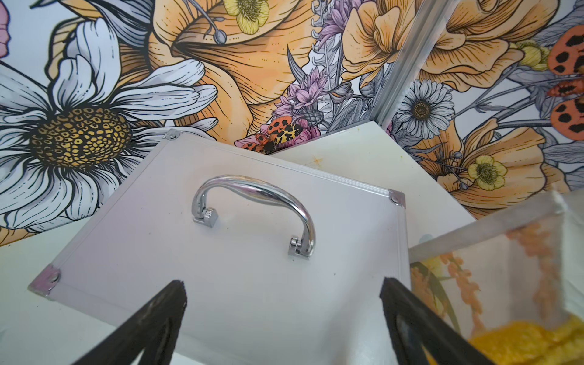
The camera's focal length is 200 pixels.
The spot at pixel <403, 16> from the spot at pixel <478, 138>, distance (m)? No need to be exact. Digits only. 0.26
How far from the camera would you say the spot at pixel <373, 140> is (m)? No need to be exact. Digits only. 0.49
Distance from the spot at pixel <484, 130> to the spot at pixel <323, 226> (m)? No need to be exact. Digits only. 0.42
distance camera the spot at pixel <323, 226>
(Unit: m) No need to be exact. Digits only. 0.18
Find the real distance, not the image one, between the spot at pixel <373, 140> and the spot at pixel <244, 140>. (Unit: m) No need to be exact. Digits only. 0.31
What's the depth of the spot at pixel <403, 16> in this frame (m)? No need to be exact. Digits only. 0.38
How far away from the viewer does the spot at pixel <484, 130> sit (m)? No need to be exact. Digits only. 0.39
